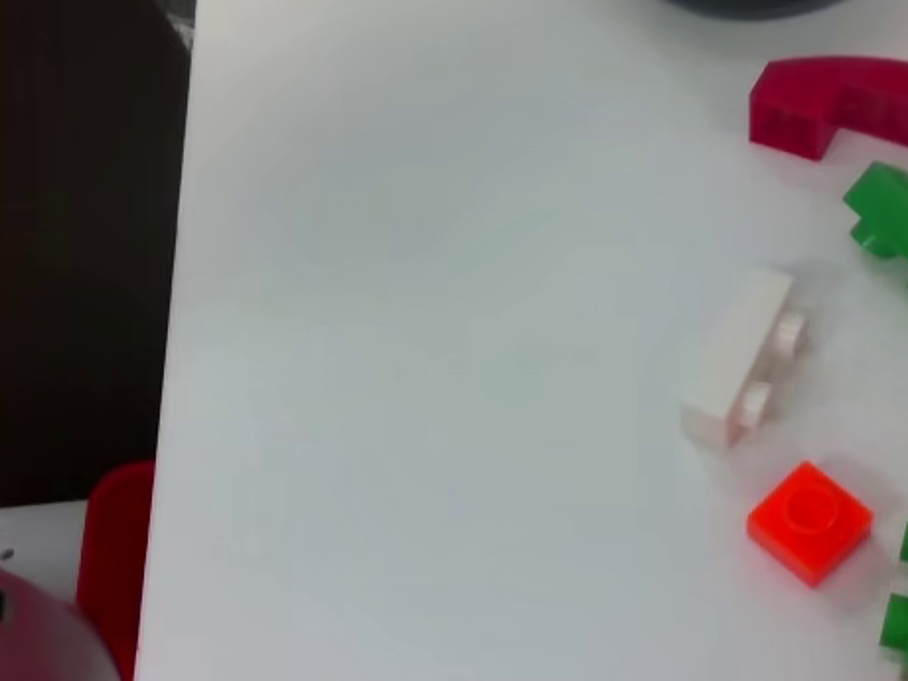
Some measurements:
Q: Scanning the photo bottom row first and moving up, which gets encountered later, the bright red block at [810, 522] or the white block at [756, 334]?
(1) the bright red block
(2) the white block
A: 2
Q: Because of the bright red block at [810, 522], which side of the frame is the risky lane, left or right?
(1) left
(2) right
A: 2
